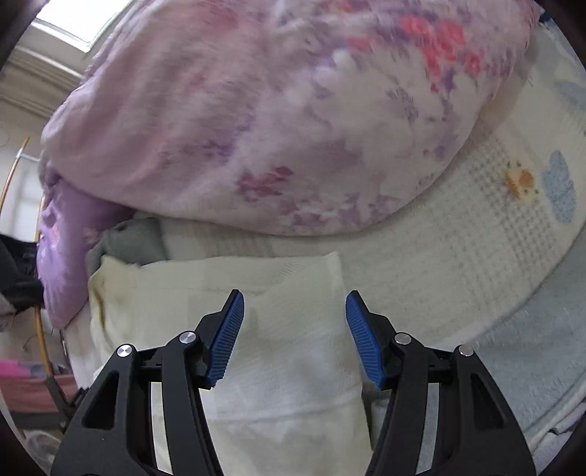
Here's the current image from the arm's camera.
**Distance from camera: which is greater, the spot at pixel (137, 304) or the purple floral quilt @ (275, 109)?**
That would be the spot at pixel (137, 304).

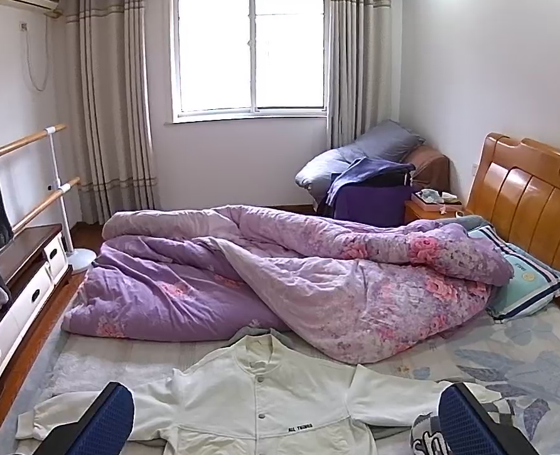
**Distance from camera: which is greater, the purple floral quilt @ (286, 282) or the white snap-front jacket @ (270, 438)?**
That would be the purple floral quilt.

